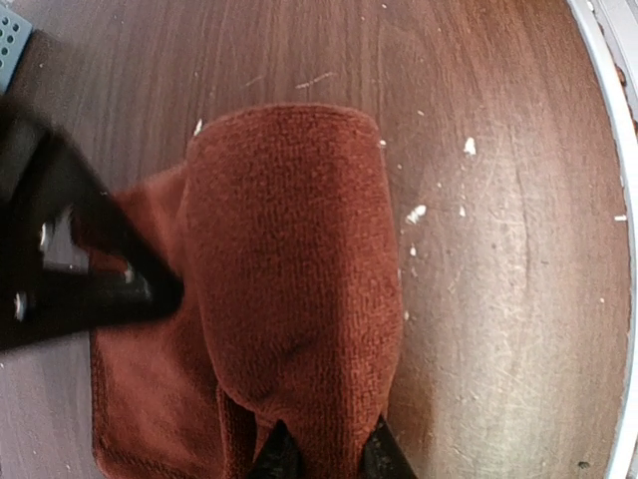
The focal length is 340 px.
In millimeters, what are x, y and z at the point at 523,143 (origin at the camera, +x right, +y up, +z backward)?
(74, 40, -107)

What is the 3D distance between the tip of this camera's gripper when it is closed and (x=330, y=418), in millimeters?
28

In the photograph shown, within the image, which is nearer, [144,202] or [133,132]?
[144,202]

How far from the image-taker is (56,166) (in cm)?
6.5

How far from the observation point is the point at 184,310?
11.7 centimetres

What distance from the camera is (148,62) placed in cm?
15.4

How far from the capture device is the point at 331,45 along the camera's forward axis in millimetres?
128

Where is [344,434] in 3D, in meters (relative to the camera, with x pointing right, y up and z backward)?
(0.004, -0.042, -0.068)

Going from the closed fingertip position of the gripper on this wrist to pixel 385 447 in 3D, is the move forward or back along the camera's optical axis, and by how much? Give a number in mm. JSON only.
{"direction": "back", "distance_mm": 24}

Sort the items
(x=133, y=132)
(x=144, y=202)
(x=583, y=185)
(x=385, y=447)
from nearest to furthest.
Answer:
(x=385, y=447) → (x=583, y=185) → (x=144, y=202) → (x=133, y=132)

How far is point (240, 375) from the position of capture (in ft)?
0.252

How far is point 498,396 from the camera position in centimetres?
10.3

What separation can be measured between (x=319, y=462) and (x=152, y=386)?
9.2 cm

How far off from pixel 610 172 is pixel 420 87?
8.5cm

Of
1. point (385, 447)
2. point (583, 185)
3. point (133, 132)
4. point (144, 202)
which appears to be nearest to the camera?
point (385, 447)

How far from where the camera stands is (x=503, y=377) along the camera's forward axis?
104mm

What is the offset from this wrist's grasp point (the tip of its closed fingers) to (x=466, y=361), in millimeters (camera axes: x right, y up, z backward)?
(48, 13, -14)

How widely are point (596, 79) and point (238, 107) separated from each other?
0.526ft

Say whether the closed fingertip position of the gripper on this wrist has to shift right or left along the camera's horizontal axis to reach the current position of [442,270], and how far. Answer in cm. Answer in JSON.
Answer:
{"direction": "right", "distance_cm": 3.9}

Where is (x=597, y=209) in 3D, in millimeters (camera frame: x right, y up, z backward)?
(103, 15, -99)

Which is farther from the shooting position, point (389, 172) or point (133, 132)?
point (133, 132)

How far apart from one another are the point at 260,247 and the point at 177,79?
0.422 ft

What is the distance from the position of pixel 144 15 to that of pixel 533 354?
0.280m

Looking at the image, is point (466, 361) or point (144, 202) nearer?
point (466, 361)

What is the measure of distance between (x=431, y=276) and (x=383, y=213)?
0.142 ft

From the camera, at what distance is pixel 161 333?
0.392ft

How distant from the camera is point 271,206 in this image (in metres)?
0.074
